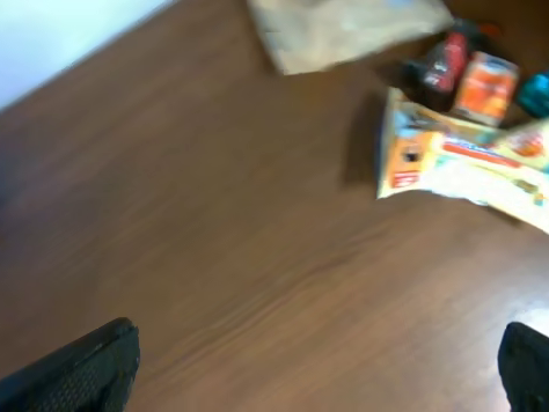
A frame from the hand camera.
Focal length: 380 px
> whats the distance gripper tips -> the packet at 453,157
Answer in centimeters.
~33.5 centimeters.
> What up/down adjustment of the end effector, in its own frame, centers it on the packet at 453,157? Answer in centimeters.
Down 4.8 centimeters.
